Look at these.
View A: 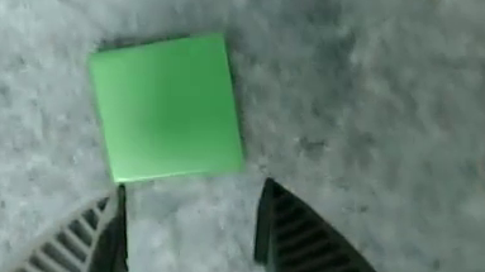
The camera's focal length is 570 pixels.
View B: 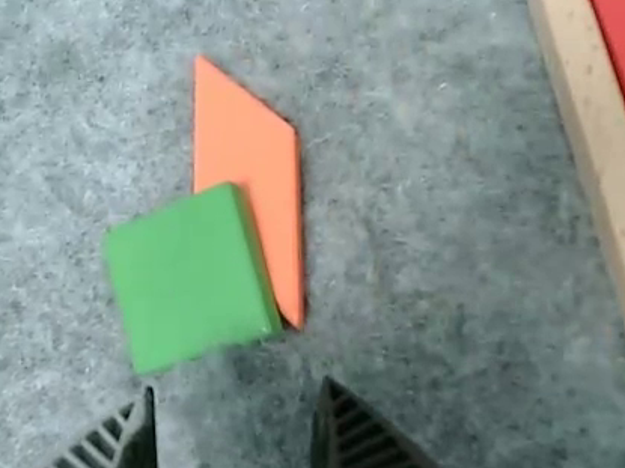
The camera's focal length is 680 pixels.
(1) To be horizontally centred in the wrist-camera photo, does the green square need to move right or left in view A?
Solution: right
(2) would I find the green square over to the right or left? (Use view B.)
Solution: left
